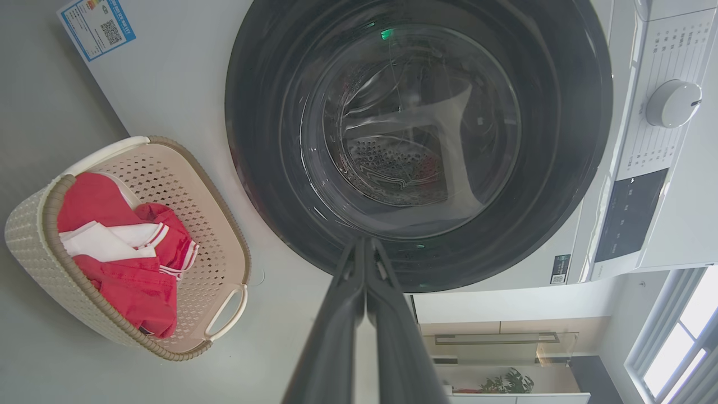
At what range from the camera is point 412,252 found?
15.99 inches

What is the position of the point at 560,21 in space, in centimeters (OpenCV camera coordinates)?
(18.7, -16.4, 24.7)

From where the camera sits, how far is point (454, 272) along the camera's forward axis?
0.387 metres

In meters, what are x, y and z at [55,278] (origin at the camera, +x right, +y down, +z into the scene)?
(-0.254, 0.068, 0.215)

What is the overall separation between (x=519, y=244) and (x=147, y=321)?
1.512 feet

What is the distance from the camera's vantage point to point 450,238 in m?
0.398

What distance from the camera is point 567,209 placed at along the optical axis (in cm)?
32.0

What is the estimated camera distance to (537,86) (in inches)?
11.66

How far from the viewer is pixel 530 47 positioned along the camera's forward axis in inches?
10.90

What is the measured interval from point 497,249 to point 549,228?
0.069 m

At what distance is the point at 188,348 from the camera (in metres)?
0.346

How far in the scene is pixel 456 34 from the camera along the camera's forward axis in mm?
298

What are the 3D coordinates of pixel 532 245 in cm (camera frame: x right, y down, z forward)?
(22.1, 6.3, 35.2)

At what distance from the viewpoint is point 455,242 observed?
0.394 m
